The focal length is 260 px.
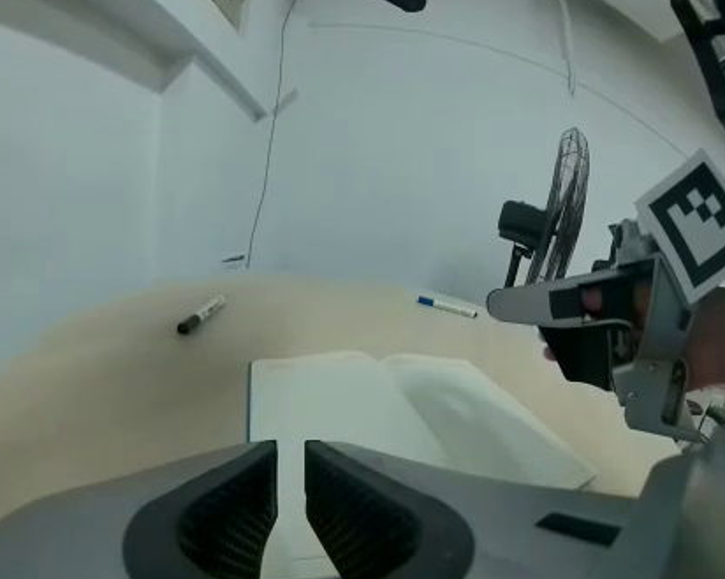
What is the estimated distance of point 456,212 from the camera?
159.6 centimetres

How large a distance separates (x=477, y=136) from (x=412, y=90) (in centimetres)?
45.3

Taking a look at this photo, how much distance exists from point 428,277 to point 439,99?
3.462 ft

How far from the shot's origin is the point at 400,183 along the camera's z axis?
154.3 cm

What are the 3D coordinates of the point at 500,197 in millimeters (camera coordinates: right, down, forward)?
(849, -552, 1587)

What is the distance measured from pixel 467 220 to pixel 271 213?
3.849 feet

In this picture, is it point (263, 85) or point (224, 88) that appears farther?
point (263, 85)

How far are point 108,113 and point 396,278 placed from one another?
157.7 centimetres

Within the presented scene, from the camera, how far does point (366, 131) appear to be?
145.7 centimetres

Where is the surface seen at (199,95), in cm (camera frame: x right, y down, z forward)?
(-54.7, -74.5, 75.1)

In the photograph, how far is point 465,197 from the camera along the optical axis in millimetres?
1579

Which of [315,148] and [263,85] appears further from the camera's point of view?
[315,148]

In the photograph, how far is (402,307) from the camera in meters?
0.641

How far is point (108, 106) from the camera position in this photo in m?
0.456

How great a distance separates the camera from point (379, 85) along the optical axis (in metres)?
1.395

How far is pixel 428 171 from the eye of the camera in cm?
153.2

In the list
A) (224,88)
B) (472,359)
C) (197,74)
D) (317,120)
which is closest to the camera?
(472,359)
